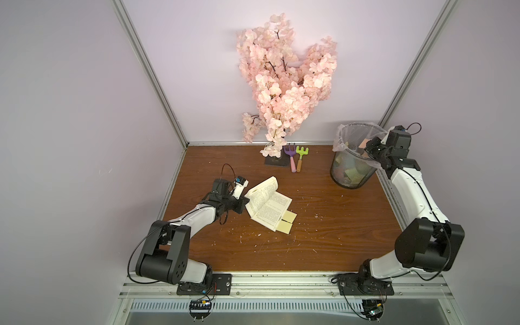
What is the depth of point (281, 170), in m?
1.106
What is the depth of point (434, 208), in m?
0.464
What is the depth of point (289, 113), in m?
0.651
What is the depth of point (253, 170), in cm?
110.6
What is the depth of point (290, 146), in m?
1.214
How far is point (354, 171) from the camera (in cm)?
93.1
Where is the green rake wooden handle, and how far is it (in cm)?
(301, 151), 119.6 cm
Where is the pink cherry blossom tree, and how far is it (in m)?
(281, 93), 0.674 m
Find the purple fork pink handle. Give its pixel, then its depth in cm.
(290, 152), 118.4 cm
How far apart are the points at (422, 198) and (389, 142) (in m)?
0.225
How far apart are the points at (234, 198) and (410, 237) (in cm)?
59.4
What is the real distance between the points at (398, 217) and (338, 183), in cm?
31.2
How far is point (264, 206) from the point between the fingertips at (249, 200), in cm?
8.8
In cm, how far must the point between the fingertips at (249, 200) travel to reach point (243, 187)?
10.6
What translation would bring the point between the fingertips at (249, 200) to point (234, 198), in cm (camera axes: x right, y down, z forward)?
-5.3, -2.9, -9.9
